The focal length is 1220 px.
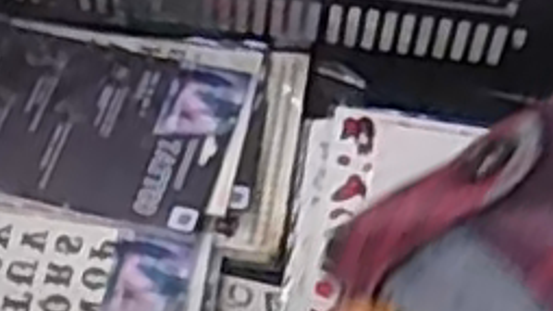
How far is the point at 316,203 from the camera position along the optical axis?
90.1 cm

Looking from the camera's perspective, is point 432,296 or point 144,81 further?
point 144,81

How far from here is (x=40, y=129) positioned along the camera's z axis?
0.95 metres

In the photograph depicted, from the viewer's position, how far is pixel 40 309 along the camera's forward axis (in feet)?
2.79

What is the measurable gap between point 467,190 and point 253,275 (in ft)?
1.86

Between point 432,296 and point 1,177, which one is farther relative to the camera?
point 1,177

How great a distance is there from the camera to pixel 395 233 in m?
0.33

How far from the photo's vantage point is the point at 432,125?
0.94m

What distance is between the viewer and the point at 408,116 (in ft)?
3.10

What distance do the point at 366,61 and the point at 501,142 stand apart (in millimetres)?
662

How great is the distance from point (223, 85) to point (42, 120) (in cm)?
14.8

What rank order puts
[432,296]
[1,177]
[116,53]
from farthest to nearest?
[116,53] → [1,177] → [432,296]

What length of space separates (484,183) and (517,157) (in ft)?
0.04

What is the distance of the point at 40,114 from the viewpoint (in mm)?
958

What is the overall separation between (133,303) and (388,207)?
0.53 metres

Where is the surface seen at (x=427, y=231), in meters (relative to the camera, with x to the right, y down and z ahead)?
(0.040, 0.020, 0.330)

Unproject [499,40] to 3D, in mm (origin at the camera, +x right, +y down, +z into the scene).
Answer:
(172, -89, 971)

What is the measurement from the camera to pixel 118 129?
3.142ft

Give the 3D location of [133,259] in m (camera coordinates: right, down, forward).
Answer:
(-0.103, 0.075, 0.873)

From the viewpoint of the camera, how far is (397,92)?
101.0 cm

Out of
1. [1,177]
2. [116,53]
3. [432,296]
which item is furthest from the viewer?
[116,53]

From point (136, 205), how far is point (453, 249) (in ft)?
1.95

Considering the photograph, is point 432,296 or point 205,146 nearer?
point 432,296
